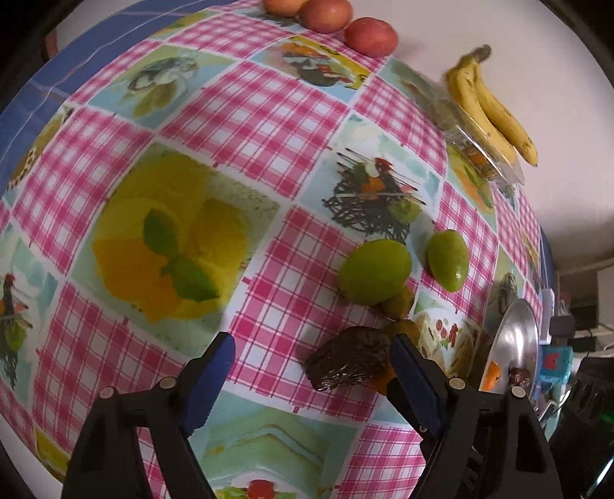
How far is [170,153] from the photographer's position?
0.436 feet

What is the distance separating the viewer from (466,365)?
0.202m

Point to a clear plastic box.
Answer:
(475,146)

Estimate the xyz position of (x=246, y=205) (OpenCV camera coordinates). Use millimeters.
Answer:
(-43, -42, 148)

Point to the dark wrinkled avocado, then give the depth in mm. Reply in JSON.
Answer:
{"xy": [349, 363], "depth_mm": 129}

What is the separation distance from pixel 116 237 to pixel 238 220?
86 millimetres

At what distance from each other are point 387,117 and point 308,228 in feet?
0.543

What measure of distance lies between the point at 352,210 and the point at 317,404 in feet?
0.476

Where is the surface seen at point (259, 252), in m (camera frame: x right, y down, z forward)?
(-0.033, -0.011, 0.147)

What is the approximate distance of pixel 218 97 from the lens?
15.0cm

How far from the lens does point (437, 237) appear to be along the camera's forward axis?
0.586 feet

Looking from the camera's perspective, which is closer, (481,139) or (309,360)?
(309,360)

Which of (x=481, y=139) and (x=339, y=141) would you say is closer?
(x=339, y=141)

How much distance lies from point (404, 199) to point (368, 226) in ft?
0.170

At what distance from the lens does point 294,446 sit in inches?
5.17

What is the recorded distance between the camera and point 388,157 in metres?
0.196

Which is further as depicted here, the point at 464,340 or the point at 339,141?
the point at 464,340

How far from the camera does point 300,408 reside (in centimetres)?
13.9

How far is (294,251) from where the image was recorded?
155 millimetres
